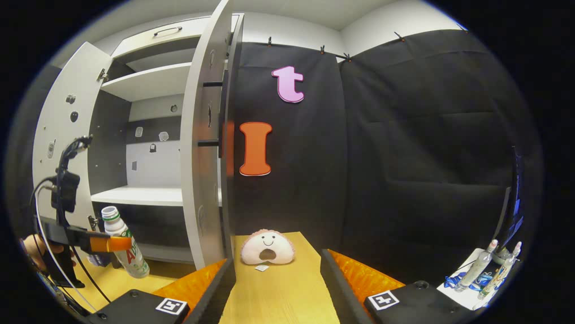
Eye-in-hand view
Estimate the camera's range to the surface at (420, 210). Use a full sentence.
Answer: Measured from the camera, the surface at (420, 210) is 67.7 cm away.
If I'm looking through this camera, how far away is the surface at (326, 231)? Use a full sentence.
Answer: In this image, the depth of the surface at (326, 231) is roughly 100.8 cm.
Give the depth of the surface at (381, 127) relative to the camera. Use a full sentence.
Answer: The surface at (381, 127) has a depth from the camera of 90.2 cm.
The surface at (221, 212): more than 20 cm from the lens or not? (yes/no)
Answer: yes
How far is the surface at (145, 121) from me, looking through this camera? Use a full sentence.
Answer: The surface at (145, 121) lies at roughly 58.6 cm from the camera.
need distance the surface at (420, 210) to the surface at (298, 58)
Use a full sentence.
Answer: Measured in 3D, the distance from the surface at (420, 210) to the surface at (298, 58) is 119.4 cm.
